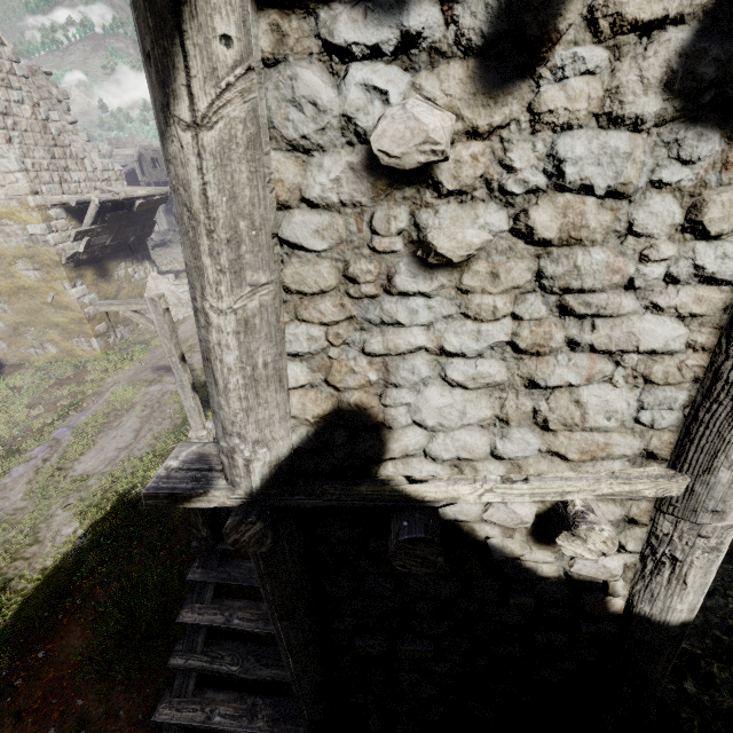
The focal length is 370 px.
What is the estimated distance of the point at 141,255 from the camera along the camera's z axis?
1898 cm

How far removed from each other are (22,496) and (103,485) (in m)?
2.02

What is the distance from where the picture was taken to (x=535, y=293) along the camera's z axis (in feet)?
5.77

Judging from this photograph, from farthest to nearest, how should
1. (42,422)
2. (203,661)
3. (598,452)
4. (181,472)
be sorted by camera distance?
(42,422), (203,661), (181,472), (598,452)

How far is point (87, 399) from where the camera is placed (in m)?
13.3

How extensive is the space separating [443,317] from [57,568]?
396 inches

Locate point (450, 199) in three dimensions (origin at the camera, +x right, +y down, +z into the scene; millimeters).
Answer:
(374, -741, 1629)

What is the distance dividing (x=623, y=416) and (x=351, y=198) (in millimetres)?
1808

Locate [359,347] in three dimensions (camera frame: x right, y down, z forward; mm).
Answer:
(-39, -100, 1940)

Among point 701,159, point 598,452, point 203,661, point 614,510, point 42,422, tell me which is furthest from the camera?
point 42,422

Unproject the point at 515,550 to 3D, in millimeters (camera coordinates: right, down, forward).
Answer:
(957, 1177, 2346)

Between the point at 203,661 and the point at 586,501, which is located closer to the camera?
the point at 586,501

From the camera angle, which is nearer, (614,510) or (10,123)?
(614,510)

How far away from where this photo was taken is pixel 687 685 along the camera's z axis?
4520mm

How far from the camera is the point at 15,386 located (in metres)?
14.8

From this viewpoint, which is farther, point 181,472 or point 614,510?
point 181,472

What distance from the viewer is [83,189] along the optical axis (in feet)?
50.5

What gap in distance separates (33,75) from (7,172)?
702cm

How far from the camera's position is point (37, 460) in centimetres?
1053

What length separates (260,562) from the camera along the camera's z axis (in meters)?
2.50

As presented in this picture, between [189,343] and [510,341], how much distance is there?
17.1 metres

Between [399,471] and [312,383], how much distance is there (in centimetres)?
77

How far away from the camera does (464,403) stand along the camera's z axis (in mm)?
2025
